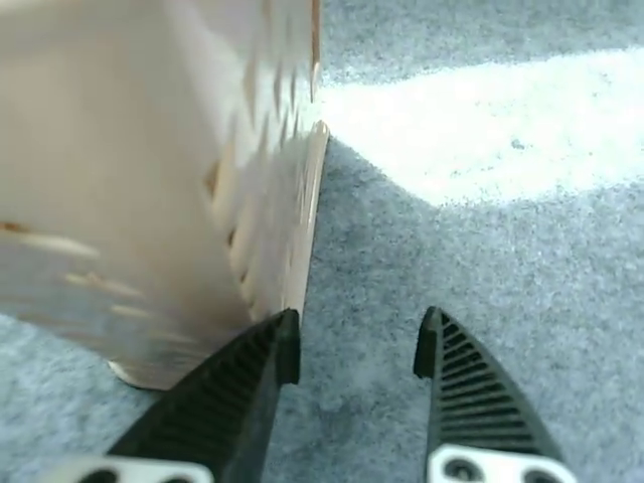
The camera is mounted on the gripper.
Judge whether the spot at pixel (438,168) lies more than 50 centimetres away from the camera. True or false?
false
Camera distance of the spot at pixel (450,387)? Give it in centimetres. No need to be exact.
10 centimetres
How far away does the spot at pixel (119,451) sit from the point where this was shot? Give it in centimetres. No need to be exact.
8 centimetres
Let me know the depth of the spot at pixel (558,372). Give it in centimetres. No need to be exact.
18 centimetres
